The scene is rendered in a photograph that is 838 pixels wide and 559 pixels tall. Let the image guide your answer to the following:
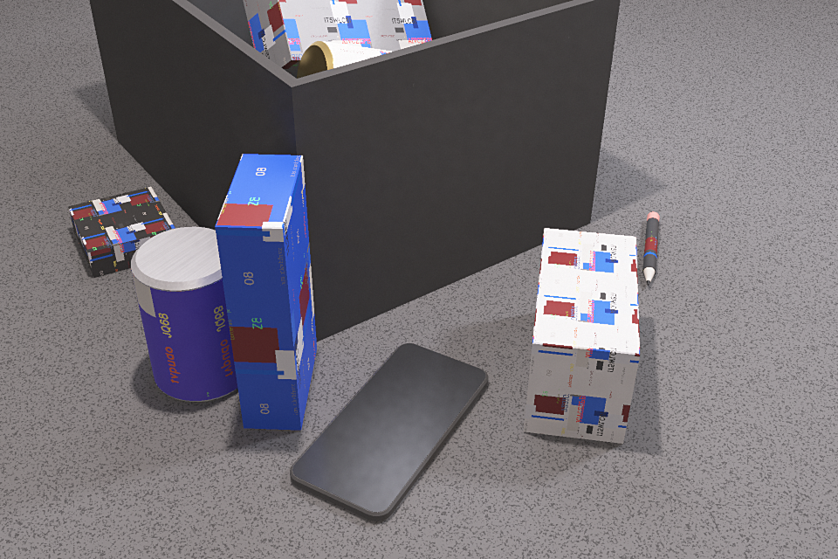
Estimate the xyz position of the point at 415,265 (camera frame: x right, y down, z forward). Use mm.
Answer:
(-2, -12, 792)

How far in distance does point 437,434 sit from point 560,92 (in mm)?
302

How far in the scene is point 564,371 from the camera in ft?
2.136

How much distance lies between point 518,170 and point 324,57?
7.59 inches

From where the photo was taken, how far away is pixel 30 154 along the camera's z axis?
1003 mm

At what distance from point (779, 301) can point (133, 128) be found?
625mm

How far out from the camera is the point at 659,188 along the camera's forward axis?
95.8 cm

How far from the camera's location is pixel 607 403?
26.07 inches

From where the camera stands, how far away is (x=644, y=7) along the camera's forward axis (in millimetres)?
1338

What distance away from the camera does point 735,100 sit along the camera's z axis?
43.76 inches

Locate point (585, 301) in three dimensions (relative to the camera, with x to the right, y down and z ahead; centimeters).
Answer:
(11.5, 1.5, 67.6)

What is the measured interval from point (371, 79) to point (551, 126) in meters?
0.197

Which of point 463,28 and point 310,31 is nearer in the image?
point 310,31

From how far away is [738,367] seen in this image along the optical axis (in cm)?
74.8

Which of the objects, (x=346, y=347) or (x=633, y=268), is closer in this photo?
(x=633, y=268)

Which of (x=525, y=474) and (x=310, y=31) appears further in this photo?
(x=310, y=31)

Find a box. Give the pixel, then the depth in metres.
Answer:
(117, 228), 0.845 metres

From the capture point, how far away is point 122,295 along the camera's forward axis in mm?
814
